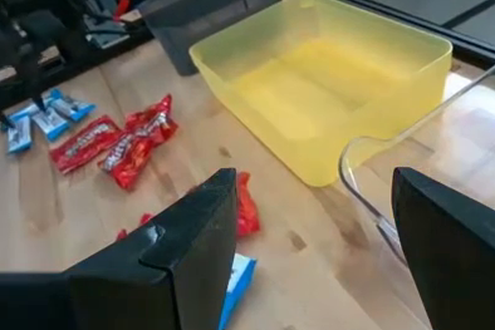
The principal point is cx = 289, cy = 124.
Taking the point where the gripper's fingers meet when closed as the origin, give the x, y, z location of the red packet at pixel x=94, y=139 in centimetres along the camera axes, x right, y down, z forward.
(-22.6, 0.3, 34.8)
